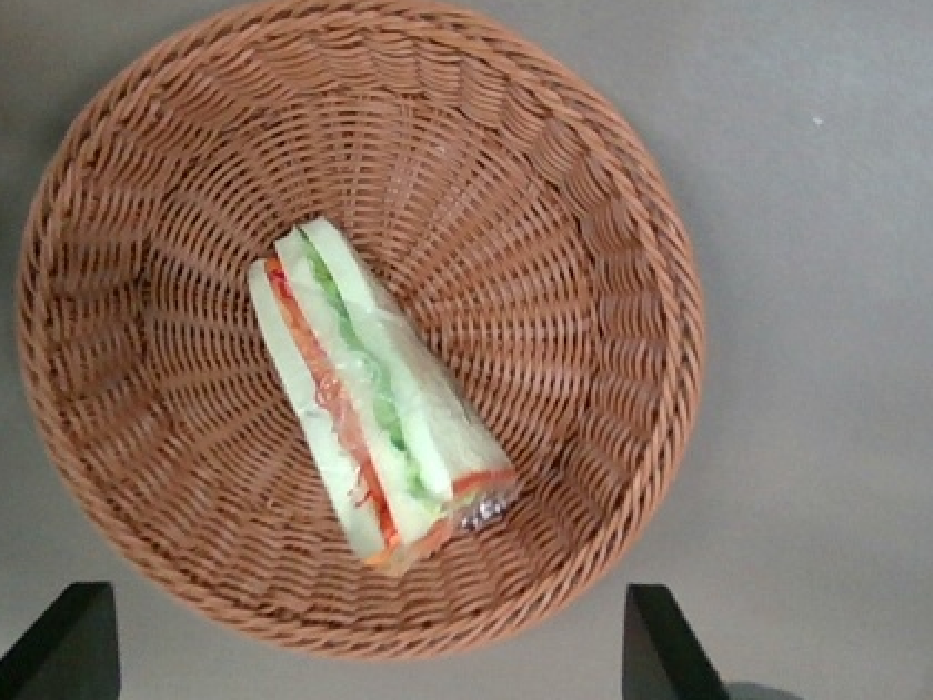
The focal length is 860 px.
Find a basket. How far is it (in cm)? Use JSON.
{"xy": [614, 198], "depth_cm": 34.5}
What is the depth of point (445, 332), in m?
0.396
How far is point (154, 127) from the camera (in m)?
0.363
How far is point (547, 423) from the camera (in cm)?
40.5
